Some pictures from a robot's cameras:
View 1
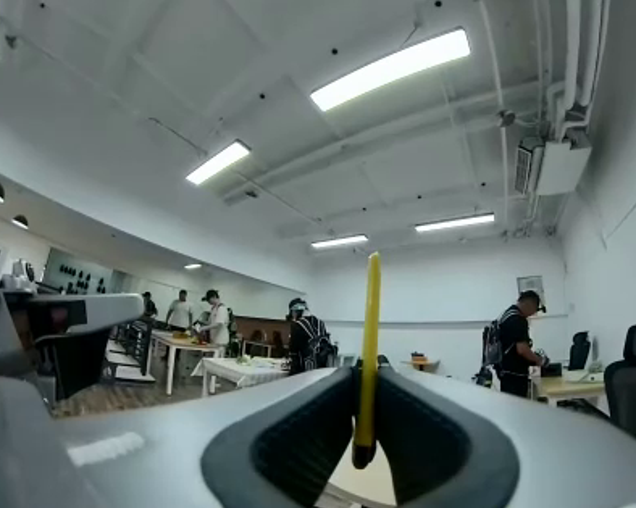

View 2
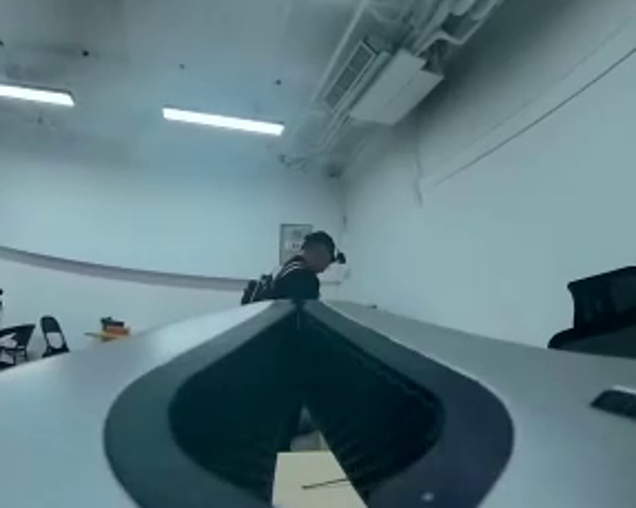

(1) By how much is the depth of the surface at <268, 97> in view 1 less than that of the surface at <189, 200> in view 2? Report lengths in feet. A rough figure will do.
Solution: 6 ft.
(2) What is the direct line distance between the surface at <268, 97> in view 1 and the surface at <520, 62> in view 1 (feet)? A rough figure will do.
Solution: 9 ft.
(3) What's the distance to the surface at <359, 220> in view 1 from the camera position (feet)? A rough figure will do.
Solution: 16 ft.
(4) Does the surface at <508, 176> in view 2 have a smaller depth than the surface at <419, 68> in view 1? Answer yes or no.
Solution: No.
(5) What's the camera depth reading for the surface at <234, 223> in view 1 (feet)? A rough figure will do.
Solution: 17 ft.
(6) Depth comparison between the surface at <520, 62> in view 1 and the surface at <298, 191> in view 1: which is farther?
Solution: The surface at <298, 191> in view 1.
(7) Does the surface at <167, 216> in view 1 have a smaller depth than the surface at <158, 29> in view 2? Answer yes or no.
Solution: No.
